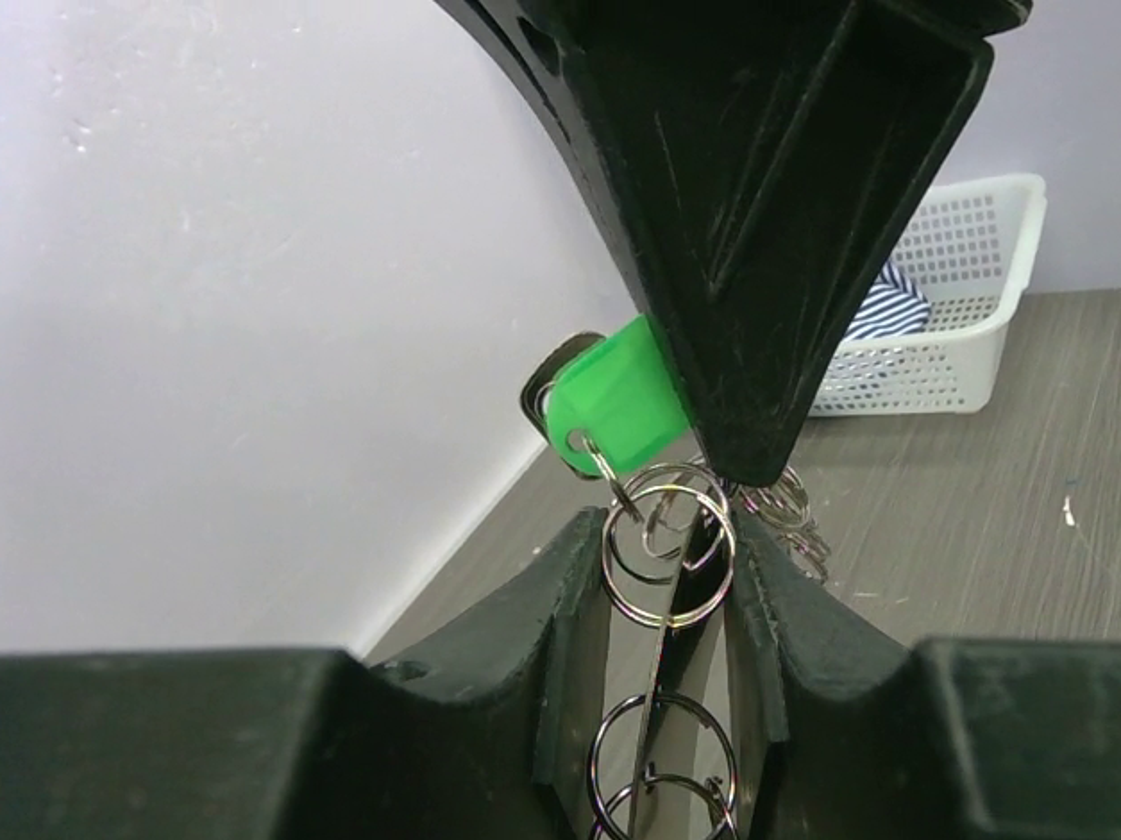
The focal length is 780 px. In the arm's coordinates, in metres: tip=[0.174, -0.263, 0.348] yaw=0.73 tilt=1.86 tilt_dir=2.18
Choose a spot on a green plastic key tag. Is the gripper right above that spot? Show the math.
Green plastic key tag: at (617, 406)
Spot straight below the gripper: (664, 526)
Offset right in the image ≈ 0.003 m
Offset up in the image ≈ -0.001 m
Image right, in the arm's axes = (cos(yaw), sin(yaw)) = (cos(0.73), sin(0.73)) = (0.745, 0.667)
Image up, in the arm's axes = (-sin(yaw), cos(yaw)) = (-0.667, 0.745)
Move = offset right × image right + offset up × image up = 0.003 × (0.745, 0.667) + (-0.001) × (-0.667, 0.745) = (0.003, 0.001) m
Target = tip + move = (0.174, -0.263) + (0.003, 0.001) = (0.177, -0.262) m
Distance to move = √(0.003² + 0.001²) = 0.003 m
Lined up (within 0.02 m)? 0.003 < 0.02, so yes
